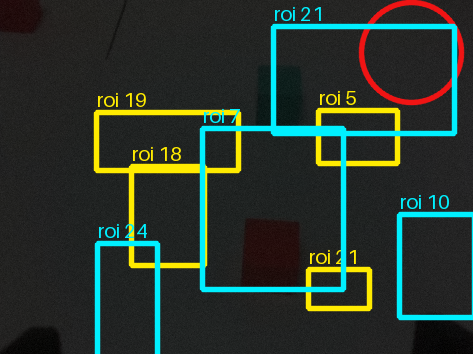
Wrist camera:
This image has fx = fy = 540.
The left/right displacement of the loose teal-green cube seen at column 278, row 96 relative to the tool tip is seven centimetres right.
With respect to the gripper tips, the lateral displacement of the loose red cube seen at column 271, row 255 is five centimetres right.
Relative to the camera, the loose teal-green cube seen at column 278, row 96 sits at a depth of forty-nine centimetres.
